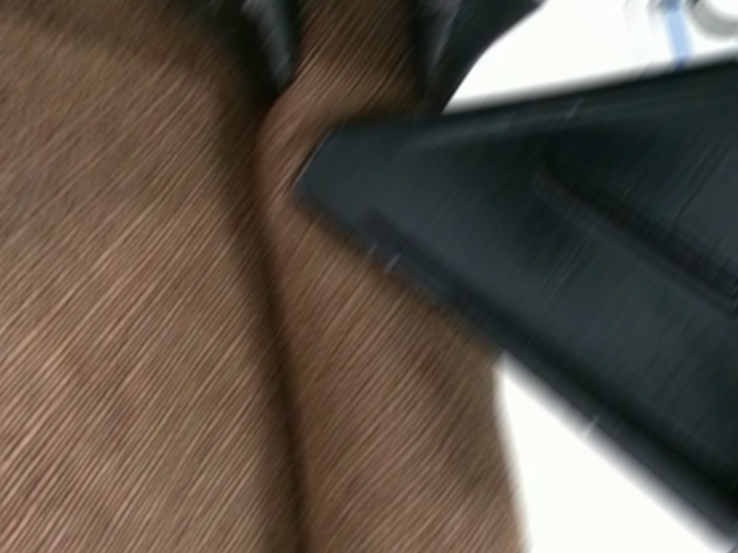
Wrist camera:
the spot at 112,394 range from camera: 11.1 centimeters
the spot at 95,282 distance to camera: 11.2 centimeters
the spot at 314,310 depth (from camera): 12.6 centimeters
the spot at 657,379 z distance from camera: 11.1 centimeters
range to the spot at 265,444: 13.1 centimeters
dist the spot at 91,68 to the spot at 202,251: 3.1 centimeters
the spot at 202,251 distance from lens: 12.6 centimeters
